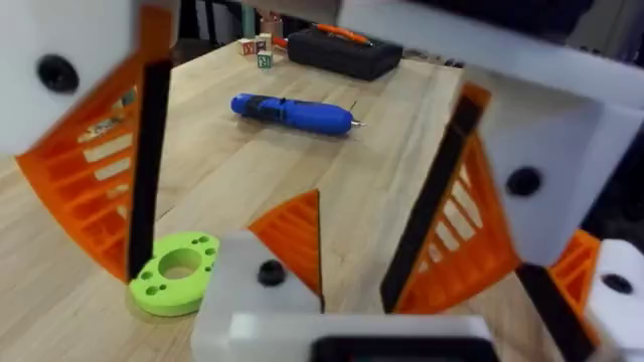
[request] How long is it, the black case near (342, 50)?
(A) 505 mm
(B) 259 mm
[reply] (B) 259 mm
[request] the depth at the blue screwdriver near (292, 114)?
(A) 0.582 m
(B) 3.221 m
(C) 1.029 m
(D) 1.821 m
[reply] (A) 0.582 m
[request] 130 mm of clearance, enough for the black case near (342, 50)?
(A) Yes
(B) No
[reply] (A) Yes
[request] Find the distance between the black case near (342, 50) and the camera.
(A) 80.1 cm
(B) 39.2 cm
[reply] (A) 80.1 cm
